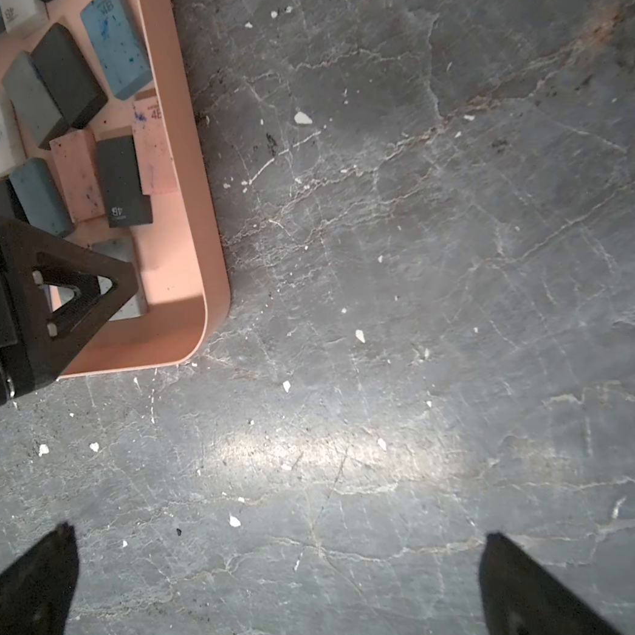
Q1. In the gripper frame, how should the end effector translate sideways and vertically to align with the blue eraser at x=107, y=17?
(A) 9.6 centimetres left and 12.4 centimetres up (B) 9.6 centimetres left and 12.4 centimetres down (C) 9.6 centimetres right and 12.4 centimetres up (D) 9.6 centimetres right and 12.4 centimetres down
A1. A

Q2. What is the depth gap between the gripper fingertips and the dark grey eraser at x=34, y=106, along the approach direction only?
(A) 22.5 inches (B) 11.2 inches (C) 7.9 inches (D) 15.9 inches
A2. C

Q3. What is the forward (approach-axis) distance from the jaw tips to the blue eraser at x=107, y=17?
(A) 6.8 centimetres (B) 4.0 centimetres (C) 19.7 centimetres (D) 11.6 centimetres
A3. C

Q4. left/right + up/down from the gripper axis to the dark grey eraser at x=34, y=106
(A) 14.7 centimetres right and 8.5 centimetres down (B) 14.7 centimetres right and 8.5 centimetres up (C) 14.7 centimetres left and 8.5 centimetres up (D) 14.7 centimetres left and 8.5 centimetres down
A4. C

